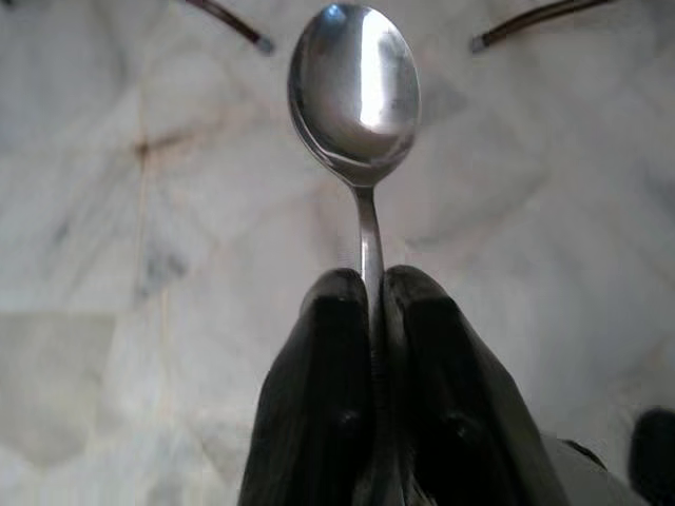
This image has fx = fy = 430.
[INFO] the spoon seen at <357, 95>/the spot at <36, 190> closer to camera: spoon seen at <357, 95>
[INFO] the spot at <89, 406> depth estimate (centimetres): 74.8
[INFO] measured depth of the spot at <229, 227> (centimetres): 77.7
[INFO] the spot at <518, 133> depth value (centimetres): 79.9
